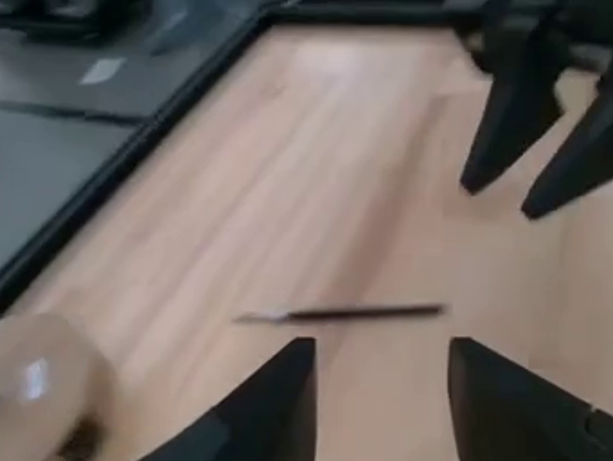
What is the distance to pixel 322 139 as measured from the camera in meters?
0.534

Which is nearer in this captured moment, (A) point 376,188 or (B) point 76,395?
(B) point 76,395

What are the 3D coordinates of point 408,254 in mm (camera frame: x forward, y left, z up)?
(413, -73, -18)

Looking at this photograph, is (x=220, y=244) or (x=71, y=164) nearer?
(x=220, y=244)

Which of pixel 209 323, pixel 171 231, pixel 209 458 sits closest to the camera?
pixel 209 458

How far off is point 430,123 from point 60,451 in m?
0.382

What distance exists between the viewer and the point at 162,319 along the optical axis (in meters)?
0.420

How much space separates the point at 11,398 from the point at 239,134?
1.024ft

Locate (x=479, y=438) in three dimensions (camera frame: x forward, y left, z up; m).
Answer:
(0.085, -0.026, -0.031)

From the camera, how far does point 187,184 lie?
0.531 m

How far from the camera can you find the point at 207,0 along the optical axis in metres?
2.894

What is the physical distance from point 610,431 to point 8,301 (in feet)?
1.592

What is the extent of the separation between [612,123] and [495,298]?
0.172m

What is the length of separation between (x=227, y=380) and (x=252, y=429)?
31.3 cm

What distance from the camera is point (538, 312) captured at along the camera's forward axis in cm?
35.4

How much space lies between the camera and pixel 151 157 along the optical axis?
1.879 feet

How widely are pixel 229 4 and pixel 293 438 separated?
3.003m

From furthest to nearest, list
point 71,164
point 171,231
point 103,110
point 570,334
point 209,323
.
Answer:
1. point 103,110
2. point 71,164
3. point 171,231
4. point 209,323
5. point 570,334

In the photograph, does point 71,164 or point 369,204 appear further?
point 71,164

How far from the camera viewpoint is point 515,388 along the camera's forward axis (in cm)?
7.9

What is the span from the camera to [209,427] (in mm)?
70

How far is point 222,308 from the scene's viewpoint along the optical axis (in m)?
0.415

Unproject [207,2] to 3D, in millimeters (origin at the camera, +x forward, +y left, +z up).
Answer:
(2896, 474, 1094)
